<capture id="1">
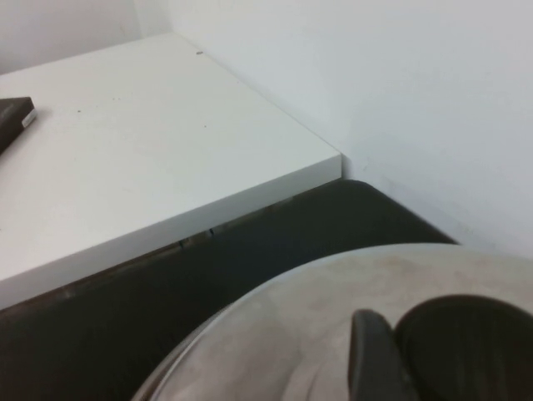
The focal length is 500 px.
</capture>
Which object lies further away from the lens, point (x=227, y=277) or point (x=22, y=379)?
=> I think point (x=227, y=277).
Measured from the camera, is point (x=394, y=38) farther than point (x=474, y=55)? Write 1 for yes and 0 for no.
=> 1
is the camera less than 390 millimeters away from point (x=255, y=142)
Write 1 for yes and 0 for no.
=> 0
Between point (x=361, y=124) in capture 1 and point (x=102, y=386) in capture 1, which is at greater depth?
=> The more distant is point (x=361, y=124) in capture 1.
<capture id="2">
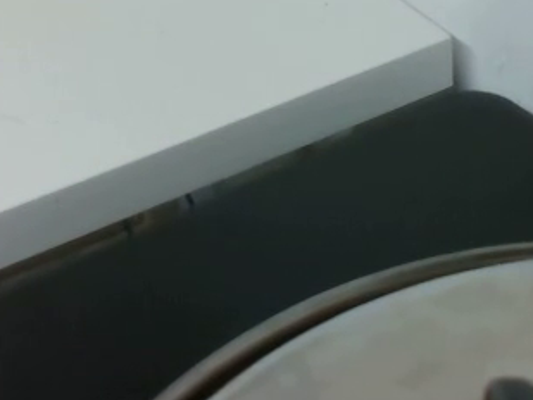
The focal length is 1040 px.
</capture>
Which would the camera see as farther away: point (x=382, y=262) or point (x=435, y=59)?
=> Point (x=435, y=59), by depth.
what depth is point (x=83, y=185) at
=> Depth: 539 millimeters.
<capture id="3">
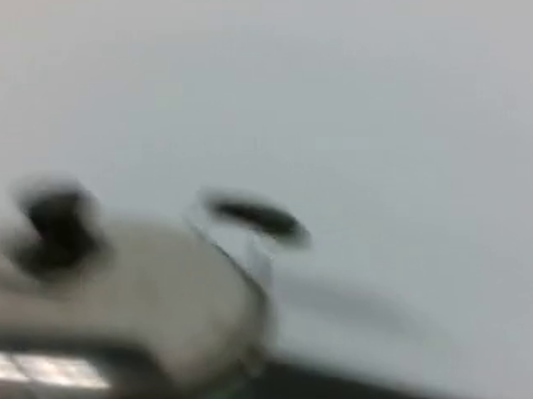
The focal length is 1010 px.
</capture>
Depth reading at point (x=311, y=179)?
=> 750 millimeters, roughly.
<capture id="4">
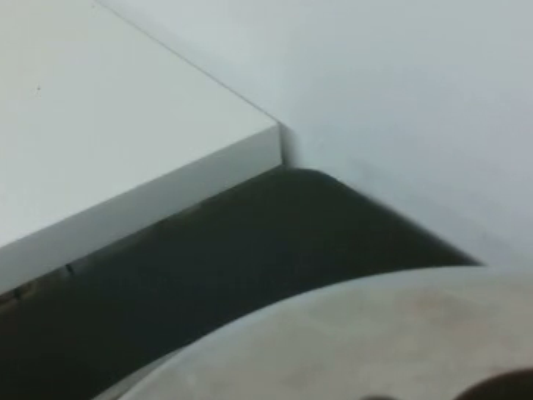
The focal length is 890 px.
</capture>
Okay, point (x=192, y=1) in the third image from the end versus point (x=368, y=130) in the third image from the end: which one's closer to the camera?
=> point (x=368, y=130) in the third image from the end
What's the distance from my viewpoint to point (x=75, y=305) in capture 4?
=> The depth is 477 millimeters.
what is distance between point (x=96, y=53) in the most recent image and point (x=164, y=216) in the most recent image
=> approx 202 millimeters
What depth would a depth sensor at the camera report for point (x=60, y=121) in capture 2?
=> Close to 580 millimeters.
